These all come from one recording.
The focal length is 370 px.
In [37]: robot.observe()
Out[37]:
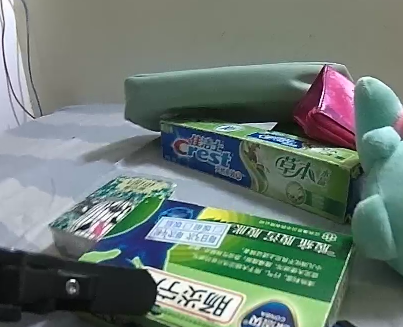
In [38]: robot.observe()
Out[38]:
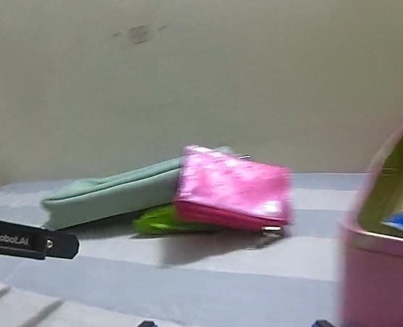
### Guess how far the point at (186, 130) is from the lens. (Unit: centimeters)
approximately 52.2 centimeters

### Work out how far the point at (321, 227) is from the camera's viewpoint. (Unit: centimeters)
approximately 31.7 centimeters

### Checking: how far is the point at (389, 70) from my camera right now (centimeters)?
approximately 39.1 centimeters

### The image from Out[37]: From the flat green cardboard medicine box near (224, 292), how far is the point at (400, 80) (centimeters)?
approximately 37.3 centimeters

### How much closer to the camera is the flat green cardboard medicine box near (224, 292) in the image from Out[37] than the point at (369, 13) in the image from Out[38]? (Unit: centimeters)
24.1 centimeters

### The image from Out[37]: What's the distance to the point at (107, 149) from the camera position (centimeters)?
approximately 41.4 centimeters

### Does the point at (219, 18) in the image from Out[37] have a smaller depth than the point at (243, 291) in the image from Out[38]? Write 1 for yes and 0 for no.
0

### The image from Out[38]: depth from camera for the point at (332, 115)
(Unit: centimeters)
approximately 43.5 centimeters

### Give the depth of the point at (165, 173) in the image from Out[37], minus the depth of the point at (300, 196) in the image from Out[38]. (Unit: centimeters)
-6.6 centimeters

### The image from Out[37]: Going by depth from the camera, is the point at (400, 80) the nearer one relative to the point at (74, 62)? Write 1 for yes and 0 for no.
1

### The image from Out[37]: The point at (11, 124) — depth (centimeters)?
approximately 78.6 centimeters

